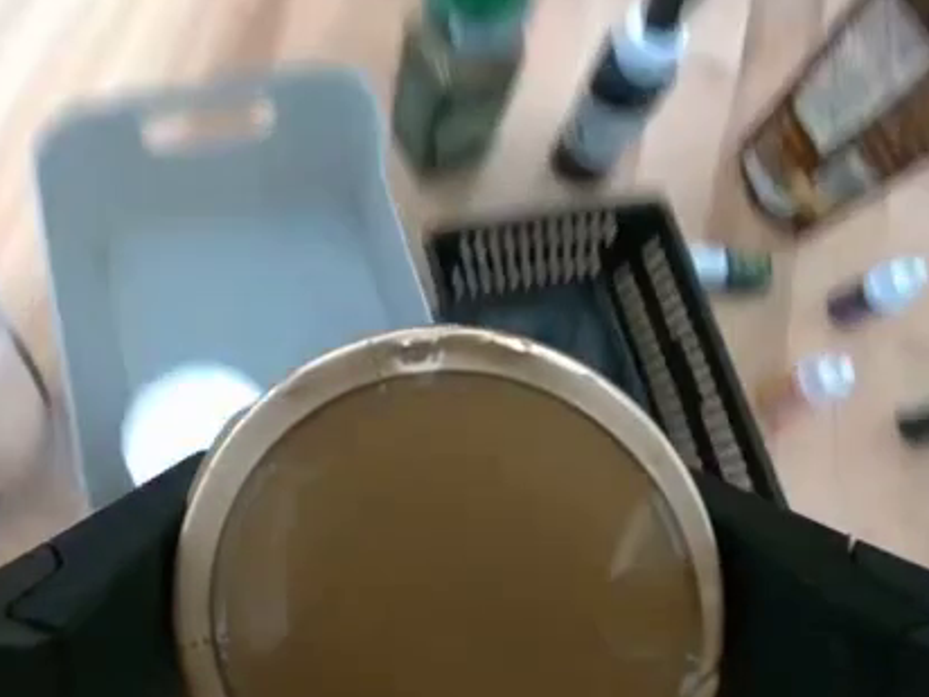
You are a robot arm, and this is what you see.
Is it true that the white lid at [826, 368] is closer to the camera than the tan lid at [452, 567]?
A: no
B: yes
A

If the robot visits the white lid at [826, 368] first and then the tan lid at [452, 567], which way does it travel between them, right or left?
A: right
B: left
B

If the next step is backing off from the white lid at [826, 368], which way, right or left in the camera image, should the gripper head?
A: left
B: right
A

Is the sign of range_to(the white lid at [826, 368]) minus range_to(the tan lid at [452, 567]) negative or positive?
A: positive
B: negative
A

